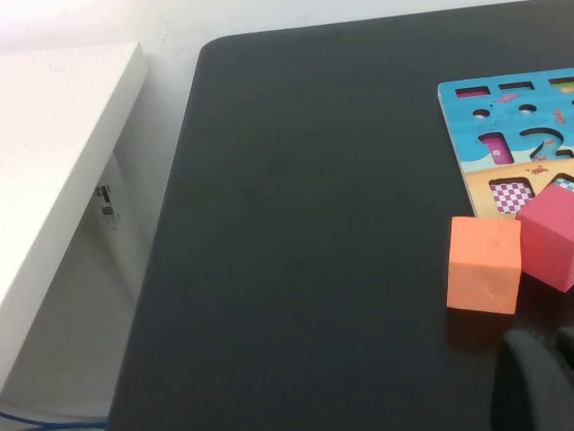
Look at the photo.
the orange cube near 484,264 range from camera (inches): 12.9
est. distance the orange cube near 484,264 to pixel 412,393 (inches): 3.0
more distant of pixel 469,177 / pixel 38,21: pixel 38,21
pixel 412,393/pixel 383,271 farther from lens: pixel 383,271
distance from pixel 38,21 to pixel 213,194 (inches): 15.0
